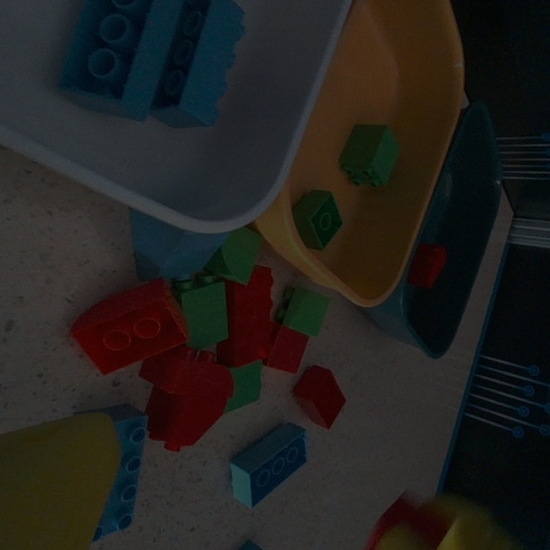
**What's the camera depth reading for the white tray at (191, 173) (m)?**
0.244 metres

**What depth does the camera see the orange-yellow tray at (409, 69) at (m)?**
0.400 metres

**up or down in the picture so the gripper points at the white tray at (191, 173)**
Up

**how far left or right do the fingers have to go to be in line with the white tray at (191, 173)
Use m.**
Left by 0.080 metres

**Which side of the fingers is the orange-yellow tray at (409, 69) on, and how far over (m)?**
Right by 0.065 metres

